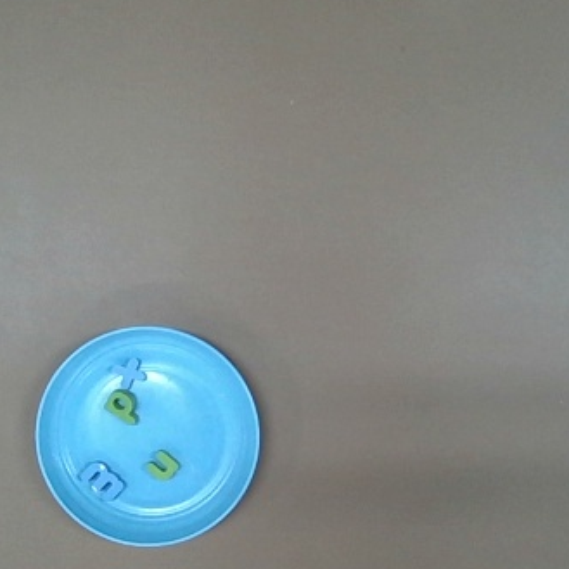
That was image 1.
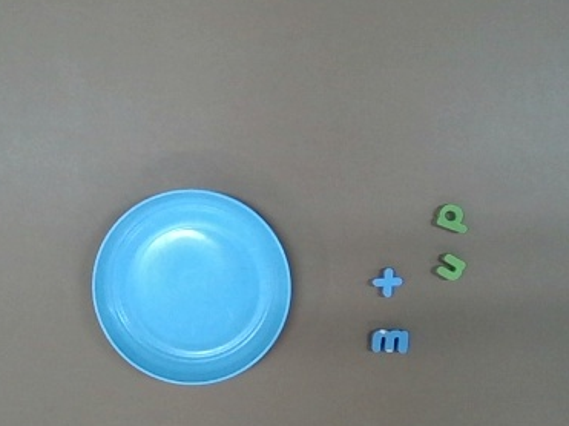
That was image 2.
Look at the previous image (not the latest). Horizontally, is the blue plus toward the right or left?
Left
